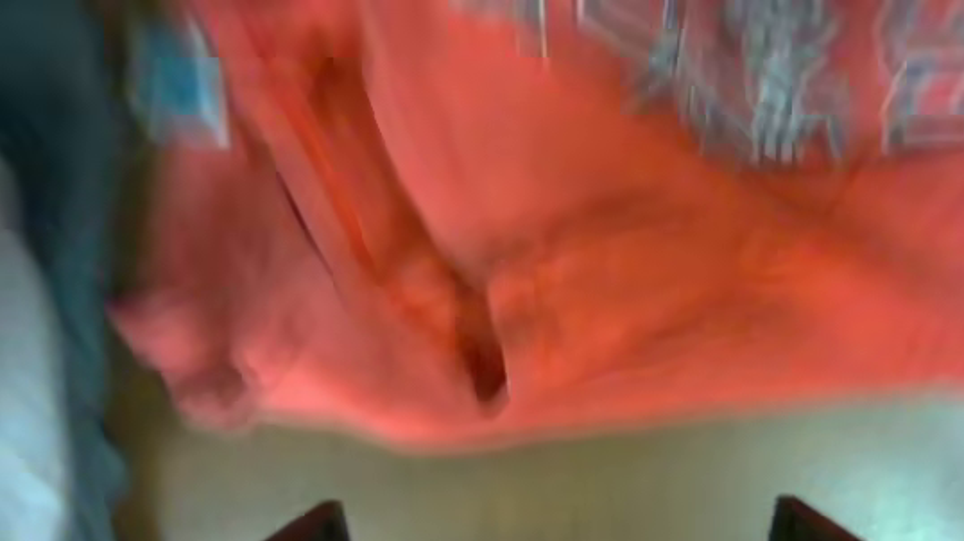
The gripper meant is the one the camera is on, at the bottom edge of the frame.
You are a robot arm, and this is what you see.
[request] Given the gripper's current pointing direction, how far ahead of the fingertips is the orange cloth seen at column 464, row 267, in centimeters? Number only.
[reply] 13
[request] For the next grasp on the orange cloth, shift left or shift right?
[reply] left
